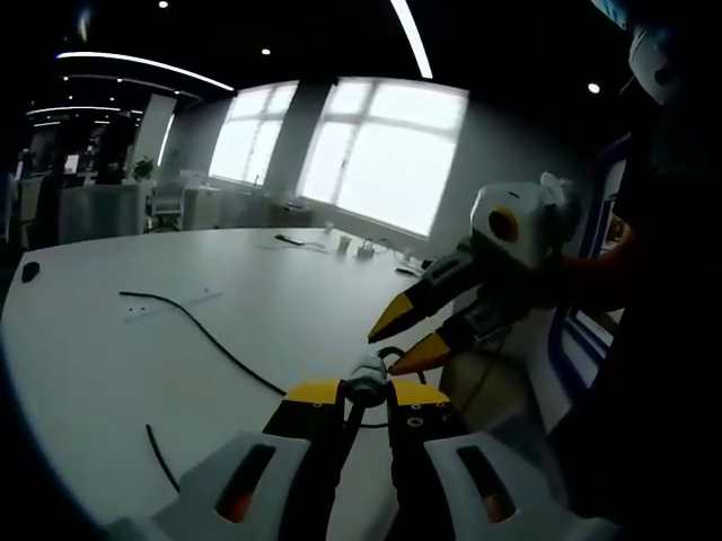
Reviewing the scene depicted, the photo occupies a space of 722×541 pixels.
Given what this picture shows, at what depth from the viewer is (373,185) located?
2615 millimetres

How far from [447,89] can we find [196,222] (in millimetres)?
3811

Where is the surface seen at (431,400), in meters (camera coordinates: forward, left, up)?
(0.084, -0.027, -0.052)

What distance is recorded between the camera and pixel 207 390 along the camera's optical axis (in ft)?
0.922

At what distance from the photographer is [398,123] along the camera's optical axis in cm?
237.2

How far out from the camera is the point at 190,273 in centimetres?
59.3

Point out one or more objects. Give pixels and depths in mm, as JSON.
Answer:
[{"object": "gland", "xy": [363, 380], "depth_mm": 105}]

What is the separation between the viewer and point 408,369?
16.6cm

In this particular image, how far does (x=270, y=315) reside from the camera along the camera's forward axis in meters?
0.563

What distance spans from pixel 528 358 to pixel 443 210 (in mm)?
1977

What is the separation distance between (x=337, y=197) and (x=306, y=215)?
0.444 metres

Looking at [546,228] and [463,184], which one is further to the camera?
[463,184]

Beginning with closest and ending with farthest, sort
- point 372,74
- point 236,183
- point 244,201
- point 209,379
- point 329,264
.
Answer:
point 209,379, point 329,264, point 244,201, point 372,74, point 236,183

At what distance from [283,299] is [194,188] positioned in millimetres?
3261

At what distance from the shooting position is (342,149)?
2693mm

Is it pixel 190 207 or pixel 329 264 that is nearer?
pixel 329 264

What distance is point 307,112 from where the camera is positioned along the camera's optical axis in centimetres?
272.6

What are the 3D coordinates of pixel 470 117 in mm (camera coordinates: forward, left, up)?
(1999, -1152, 1690)
